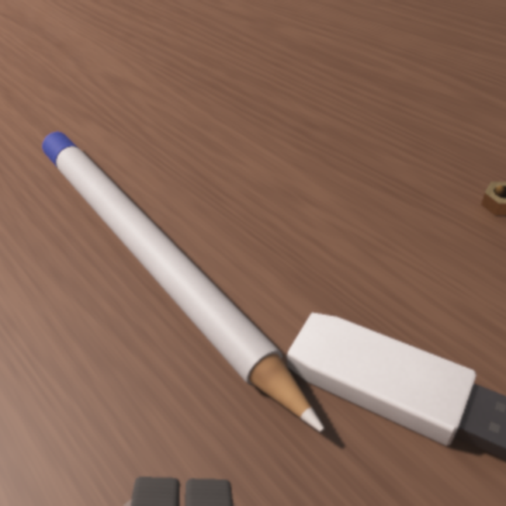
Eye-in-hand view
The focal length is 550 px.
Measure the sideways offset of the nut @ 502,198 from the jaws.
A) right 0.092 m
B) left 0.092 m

A

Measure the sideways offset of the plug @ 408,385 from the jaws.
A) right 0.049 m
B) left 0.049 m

A

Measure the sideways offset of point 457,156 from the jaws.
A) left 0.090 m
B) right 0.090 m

B

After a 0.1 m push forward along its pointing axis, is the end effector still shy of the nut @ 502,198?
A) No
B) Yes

A

